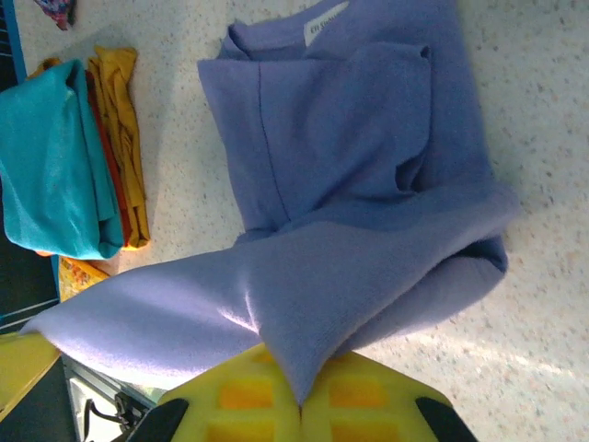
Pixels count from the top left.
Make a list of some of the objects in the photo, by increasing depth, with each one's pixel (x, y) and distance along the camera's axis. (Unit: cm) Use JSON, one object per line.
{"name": "mustard yellow folded cloth", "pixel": [112, 70], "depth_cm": 37.2}
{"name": "teal folded cloth", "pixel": [59, 195], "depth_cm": 39.2}
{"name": "red folded cloth", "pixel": [110, 160], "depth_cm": 39.9}
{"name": "orange patterned cloth", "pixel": [75, 276], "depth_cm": 51.3}

